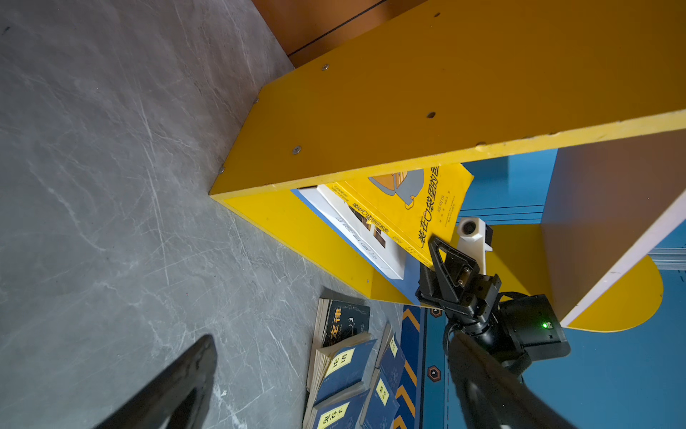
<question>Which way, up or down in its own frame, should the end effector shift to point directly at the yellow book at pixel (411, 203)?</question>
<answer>down</answer>
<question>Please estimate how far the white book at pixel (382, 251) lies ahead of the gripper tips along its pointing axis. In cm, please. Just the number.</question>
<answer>22.5</answer>
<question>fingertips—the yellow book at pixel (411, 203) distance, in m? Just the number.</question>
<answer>0.223</answer>
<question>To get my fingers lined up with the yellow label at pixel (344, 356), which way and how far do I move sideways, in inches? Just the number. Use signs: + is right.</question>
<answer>+0.9</answer>
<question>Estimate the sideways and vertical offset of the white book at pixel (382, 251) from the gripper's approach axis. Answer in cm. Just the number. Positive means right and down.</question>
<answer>(+7.3, +11.8)</answer>
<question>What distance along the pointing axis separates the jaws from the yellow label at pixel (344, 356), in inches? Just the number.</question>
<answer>9.8</answer>
